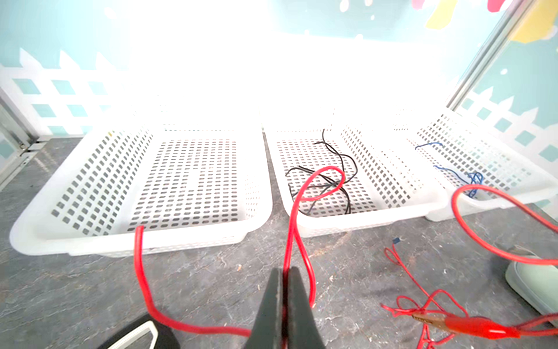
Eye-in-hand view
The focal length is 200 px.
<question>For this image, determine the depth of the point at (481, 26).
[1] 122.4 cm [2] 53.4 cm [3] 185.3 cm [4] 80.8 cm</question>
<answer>2</answer>
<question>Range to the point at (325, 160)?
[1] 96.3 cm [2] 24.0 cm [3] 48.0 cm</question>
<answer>3</answer>
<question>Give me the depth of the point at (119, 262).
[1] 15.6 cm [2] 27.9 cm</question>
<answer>2</answer>
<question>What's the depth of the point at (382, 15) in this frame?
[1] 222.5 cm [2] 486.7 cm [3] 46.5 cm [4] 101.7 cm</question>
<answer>3</answer>
